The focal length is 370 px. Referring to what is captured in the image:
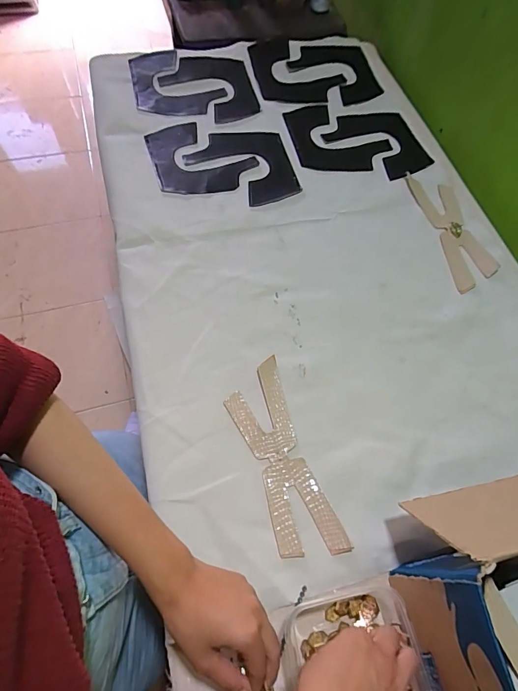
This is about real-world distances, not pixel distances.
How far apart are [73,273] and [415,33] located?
1.231m

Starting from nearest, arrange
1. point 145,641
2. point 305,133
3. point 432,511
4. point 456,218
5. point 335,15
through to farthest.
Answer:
point 432,511
point 145,641
point 456,218
point 305,133
point 335,15

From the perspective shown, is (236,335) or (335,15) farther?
(335,15)

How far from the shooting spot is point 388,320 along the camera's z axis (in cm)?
53.6

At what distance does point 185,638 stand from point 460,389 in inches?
16.37

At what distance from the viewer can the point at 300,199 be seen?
632 mm

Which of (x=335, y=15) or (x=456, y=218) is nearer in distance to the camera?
(x=456, y=218)

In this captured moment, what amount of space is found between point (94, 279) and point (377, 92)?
108.8 centimetres

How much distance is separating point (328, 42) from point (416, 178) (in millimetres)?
380

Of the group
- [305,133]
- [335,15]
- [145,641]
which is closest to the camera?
[145,641]

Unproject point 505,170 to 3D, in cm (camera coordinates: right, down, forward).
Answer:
(43.0, -30.4, 65.1)

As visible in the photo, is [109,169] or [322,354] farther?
[109,169]

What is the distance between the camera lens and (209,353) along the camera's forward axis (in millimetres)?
502

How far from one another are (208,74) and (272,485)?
0.777m

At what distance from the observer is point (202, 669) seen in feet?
1.009

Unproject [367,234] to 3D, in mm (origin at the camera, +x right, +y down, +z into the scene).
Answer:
(174, -177, 597)

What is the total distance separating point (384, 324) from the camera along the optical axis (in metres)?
0.533

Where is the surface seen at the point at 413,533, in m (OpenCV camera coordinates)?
(0.171, 0.209, 0.416)

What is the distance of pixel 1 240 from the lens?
1420 mm

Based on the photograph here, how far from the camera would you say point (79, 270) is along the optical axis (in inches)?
54.48

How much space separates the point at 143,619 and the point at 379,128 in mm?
861

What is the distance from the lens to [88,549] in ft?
1.024

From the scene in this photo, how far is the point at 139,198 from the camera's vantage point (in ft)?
1.980
